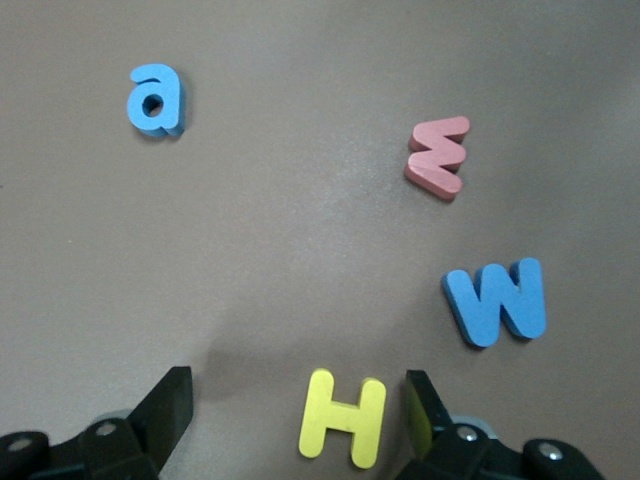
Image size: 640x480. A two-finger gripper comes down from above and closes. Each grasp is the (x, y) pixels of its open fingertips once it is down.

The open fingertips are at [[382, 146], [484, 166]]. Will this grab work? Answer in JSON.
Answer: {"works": true}

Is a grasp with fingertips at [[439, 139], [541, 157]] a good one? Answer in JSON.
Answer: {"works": false, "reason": "finger_hits_object"}

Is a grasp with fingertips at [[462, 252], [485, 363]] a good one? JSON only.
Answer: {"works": true}

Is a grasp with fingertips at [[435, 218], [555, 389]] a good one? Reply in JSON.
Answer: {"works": true}

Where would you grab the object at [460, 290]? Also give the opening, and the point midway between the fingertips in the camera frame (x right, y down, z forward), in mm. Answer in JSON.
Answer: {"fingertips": [[420, 314], [564, 293]], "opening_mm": 60, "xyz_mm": [69, 24, 158]}

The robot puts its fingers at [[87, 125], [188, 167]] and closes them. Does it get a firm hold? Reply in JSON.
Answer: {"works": false, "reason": "slips"}

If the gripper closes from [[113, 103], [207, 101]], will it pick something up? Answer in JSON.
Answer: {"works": true}

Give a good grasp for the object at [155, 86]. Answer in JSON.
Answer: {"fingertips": [[110, 106], [209, 102]]}

